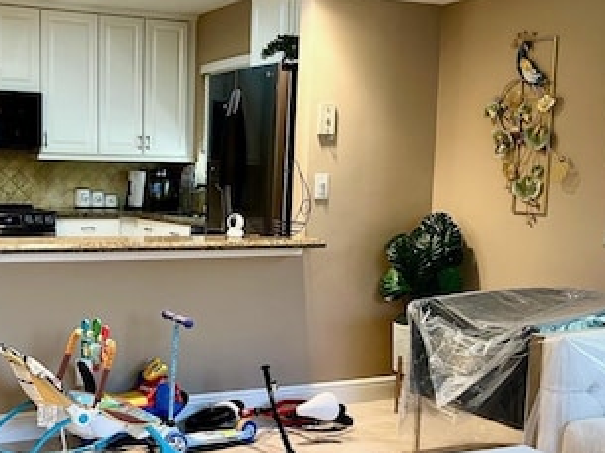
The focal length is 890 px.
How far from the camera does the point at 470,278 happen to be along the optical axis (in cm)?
473

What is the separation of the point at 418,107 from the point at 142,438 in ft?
7.62

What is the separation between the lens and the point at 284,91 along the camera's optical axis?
4765 mm

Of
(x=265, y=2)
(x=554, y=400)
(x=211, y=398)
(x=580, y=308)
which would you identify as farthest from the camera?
(x=265, y=2)

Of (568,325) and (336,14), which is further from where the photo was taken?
(336,14)

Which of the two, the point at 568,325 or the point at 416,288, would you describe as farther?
the point at 416,288

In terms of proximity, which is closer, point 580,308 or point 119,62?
point 580,308

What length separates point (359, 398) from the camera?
4.81 meters

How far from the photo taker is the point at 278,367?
453 centimetres

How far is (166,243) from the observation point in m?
4.04

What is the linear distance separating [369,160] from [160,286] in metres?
1.32

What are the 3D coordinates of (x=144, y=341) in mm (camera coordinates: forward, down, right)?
(4068, 538, -736)

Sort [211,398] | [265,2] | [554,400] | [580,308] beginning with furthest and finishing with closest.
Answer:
1. [265,2]
2. [211,398]
3. [580,308]
4. [554,400]

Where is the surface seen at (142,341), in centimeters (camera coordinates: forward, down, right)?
(406, 54, -74)

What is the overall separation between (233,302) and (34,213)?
8.21 feet

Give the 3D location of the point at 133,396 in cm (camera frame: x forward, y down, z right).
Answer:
(384, 76, -75)

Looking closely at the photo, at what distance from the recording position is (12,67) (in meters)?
6.16

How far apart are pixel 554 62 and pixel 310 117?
1.14 meters

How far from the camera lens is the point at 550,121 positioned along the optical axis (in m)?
4.24

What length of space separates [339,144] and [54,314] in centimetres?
170

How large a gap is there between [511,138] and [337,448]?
168cm

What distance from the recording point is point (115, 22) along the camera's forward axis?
657 cm

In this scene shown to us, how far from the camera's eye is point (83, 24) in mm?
6440
